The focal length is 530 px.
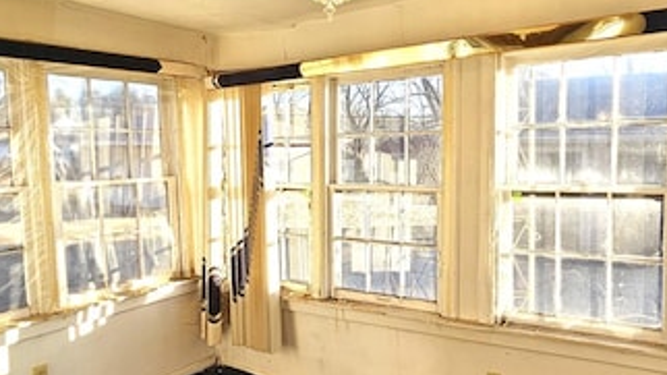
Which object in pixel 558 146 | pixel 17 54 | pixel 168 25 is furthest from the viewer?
pixel 168 25

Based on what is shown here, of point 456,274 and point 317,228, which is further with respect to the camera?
point 317,228

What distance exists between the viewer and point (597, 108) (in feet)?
7.59

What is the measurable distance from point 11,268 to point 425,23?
2559 mm

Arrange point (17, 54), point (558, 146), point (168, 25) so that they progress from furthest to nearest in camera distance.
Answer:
point (168, 25), point (17, 54), point (558, 146)

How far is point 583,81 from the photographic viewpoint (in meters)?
2.35

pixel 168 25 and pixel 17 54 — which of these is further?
pixel 168 25

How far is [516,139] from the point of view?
2.58 metres

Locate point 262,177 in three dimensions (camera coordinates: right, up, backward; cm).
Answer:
(-43, 7, -353)

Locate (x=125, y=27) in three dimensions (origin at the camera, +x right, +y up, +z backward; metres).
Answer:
(-1.23, 0.98, -3.45)

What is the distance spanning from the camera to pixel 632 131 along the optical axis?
2.23m

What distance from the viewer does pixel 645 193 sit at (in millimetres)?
2202

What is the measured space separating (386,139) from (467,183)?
0.61 metres

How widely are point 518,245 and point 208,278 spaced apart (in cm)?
217

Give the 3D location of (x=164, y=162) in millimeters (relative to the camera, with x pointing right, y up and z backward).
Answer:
(-1085, 167, -3724)

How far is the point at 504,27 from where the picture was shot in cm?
254

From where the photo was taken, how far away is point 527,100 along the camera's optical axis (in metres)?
2.53

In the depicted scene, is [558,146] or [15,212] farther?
[15,212]

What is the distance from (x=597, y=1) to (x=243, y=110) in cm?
221

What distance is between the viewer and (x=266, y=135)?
11.7ft

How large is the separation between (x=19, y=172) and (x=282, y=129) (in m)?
1.44

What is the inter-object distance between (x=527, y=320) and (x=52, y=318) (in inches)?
102

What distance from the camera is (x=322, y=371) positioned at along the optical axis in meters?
3.40
